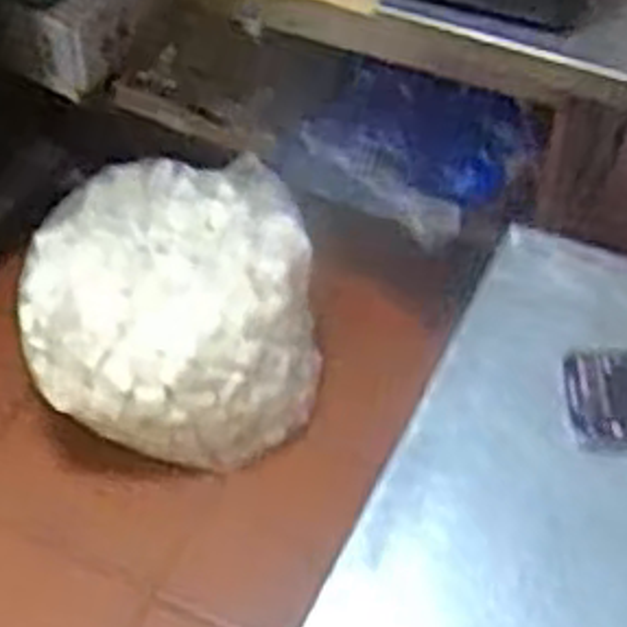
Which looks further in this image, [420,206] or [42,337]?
[420,206]

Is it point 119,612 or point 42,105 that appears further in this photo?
point 42,105

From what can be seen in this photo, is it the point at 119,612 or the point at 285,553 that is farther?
the point at 285,553

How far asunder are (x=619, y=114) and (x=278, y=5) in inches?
16.65

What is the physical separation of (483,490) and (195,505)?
3.396 ft

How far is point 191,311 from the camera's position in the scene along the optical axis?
161.5 cm

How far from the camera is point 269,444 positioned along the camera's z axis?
1739 mm

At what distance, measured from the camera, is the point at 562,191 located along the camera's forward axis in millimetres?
1712

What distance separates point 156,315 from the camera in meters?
1.629

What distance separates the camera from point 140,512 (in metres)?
1.746

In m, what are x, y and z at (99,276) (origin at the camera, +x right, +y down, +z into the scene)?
(-0.275, -0.048, 1.650)

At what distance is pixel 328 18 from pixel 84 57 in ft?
1.699

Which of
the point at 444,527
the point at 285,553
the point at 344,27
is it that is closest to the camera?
the point at 444,527

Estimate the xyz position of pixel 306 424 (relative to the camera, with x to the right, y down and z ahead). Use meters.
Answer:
(-0.010, 0.148, 1.736)

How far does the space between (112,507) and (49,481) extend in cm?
9.3

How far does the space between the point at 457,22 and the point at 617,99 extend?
204 mm

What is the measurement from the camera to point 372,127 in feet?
5.860

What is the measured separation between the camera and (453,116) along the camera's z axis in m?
1.681

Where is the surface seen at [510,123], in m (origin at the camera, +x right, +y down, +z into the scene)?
(0.243, -0.237, 1.654)

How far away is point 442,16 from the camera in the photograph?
1.539m

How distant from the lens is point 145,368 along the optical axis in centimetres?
159.1

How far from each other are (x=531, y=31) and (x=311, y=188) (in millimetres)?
467

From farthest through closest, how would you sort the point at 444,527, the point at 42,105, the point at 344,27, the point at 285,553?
the point at 42,105 > the point at 285,553 > the point at 344,27 > the point at 444,527
